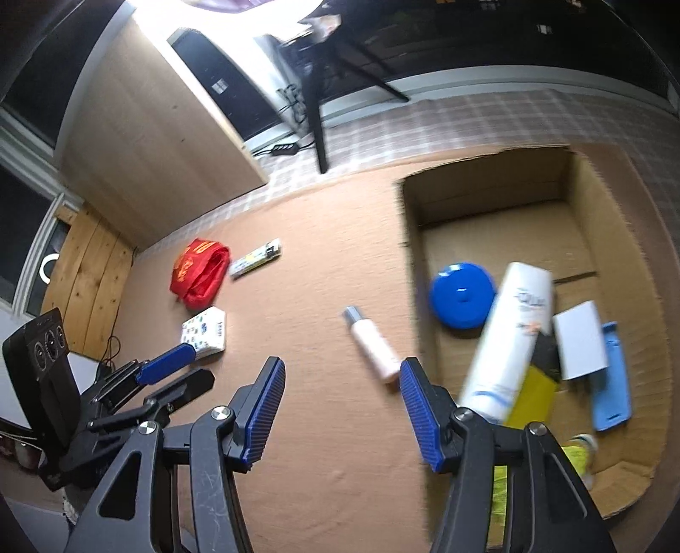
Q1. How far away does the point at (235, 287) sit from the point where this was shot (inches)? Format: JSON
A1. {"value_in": 12.3}

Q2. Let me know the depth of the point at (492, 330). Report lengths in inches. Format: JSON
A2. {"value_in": 5.6}

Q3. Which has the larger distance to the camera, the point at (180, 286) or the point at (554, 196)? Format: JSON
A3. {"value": "point at (180, 286)"}

